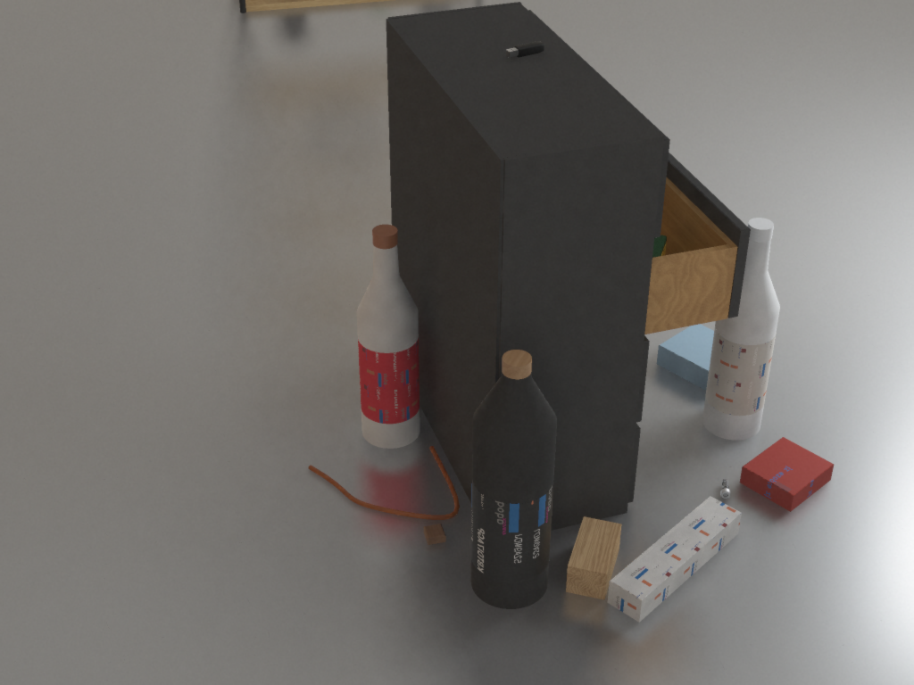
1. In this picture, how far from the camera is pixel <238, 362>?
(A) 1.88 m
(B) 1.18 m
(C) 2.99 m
A
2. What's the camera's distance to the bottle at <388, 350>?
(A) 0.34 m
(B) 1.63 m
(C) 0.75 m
B
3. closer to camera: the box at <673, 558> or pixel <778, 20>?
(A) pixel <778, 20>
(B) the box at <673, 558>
B
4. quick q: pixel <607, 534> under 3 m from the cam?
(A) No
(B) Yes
B
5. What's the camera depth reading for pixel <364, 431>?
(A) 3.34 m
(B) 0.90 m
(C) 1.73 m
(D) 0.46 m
C
